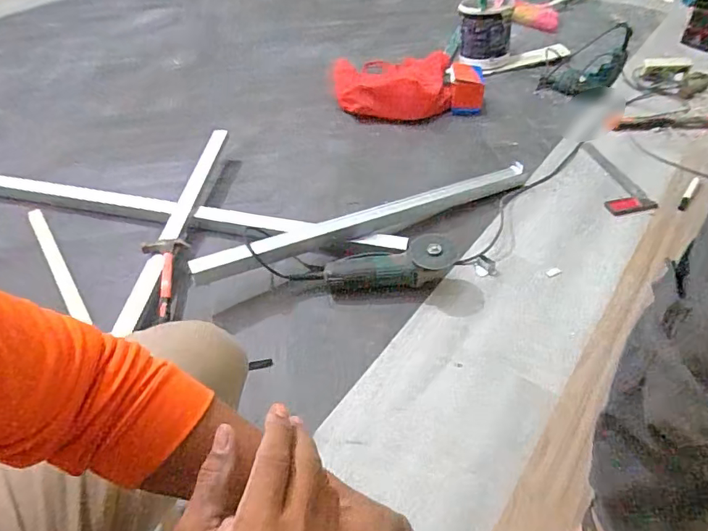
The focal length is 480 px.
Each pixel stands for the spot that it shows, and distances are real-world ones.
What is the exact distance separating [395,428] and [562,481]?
0.263 meters

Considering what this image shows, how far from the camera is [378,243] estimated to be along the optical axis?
103.8 centimetres

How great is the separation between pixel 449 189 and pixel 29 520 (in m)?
0.949

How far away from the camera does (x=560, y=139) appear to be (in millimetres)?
1323

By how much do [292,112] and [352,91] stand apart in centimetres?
21.9

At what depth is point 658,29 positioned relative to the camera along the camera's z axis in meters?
1.820

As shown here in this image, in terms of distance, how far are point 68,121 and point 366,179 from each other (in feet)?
3.200

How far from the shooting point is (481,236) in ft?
3.469

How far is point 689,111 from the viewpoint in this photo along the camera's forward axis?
4.715 ft

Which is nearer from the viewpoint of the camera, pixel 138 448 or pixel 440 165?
pixel 138 448

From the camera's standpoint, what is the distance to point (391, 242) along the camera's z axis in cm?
104.2

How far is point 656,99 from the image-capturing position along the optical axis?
1.462 metres

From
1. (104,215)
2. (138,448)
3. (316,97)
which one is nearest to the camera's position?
(138,448)

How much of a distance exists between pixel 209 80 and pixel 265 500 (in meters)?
1.735

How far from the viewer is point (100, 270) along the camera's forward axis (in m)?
1.148

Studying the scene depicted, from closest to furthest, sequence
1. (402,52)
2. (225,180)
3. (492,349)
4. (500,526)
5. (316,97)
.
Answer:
(500,526) < (492,349) < (225,180) < (316,97) < (402,52)

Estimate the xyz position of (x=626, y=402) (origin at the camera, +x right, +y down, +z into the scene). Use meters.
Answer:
(0.303, 0.152, 0.523)

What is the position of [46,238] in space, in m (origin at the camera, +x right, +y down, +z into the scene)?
(-0.716, -0.064, 1.160)

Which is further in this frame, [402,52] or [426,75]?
[402,52]

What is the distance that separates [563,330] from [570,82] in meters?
0.944

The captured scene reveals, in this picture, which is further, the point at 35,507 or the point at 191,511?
the point at 35,507

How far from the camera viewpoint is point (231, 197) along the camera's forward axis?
1365 mm

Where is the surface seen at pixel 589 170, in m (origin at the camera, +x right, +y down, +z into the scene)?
(0.615, -0.248, 1.231)
